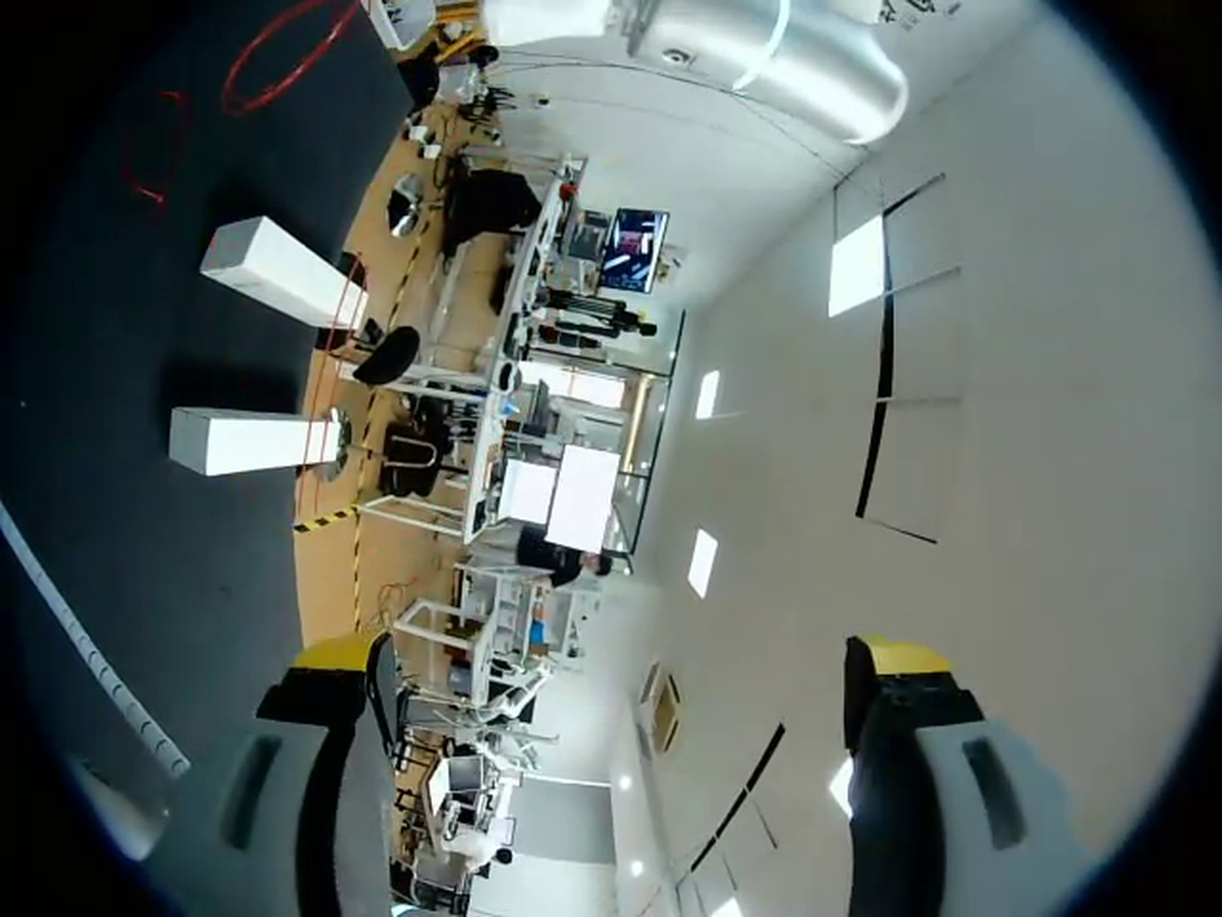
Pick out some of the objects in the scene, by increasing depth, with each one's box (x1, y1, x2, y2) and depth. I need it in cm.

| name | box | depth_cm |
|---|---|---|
| black office chair | [353, 327, 420, 386] | 111.5 |
| square ceiling light | [829, 216, 886, 317] | 196.4 |
| white desk | [361, 180, 563, 544] | 196.6 |
| wall-mounted television | [600, 208, 668, 294] | 234.0 |
| white monitor | [546, 445, 621, 552] | 241.5 |
| white monitor | [498, 458, 558, 523] | 243.0 |
| square ceiling light | [687, 529, 718, 598] | 393.7 |
| square ceiling light | [695, 371, 720, 418] | 496.9 |

